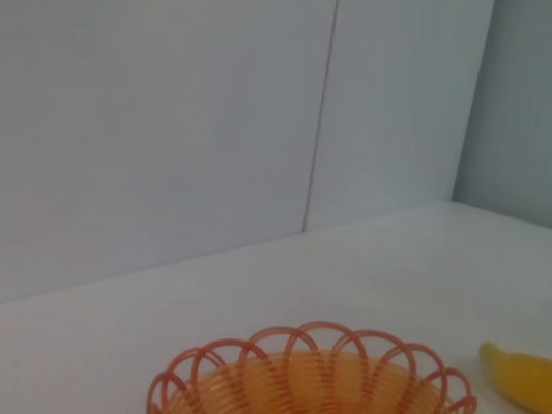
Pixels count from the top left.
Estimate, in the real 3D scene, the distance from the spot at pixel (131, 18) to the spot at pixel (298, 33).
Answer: approx. 19.6 centimeters
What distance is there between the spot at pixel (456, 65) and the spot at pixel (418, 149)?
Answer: approx. 12.7 centimeters
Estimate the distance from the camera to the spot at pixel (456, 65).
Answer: approx. 88.4 centimeters
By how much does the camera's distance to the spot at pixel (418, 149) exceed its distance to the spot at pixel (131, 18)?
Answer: approx. 39.9 centimeters
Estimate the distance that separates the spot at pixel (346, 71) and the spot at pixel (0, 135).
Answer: approx. 38.8 centimeters
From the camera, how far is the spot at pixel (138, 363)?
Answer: approx. 41.2 centimeters
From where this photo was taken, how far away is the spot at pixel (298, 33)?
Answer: approx. 62.2 centimeters
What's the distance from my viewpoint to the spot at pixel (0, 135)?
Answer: approx. 43.1 centimeters
